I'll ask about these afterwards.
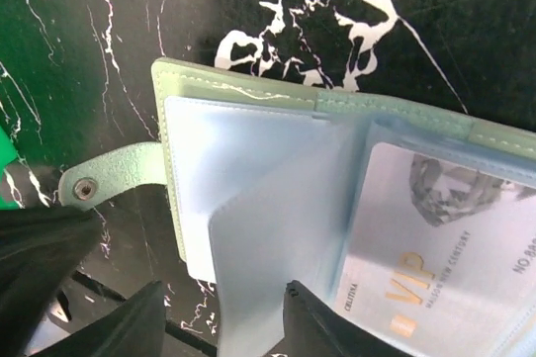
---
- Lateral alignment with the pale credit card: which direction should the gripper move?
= right
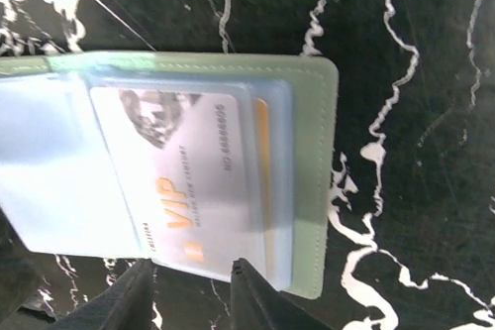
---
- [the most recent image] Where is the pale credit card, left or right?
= left
